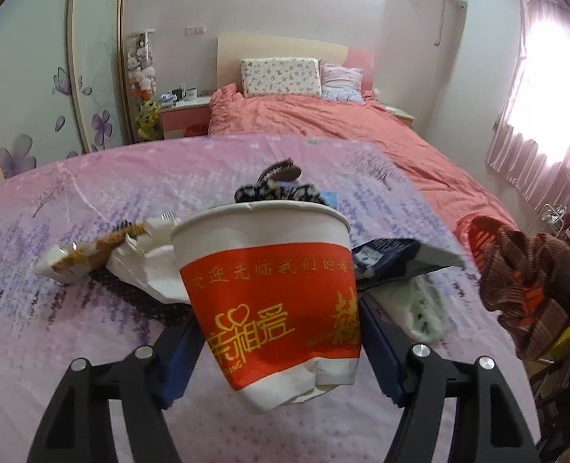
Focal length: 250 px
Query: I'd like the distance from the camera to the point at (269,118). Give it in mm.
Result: 1366 millimeters
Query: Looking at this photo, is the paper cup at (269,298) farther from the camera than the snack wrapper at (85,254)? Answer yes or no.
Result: no
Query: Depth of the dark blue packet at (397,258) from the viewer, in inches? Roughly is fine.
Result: 7 inches
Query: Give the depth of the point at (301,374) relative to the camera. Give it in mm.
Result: 89 millimeters
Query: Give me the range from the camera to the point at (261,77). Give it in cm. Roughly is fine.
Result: 173 centimeters
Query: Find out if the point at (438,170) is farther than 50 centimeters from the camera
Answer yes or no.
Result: yes
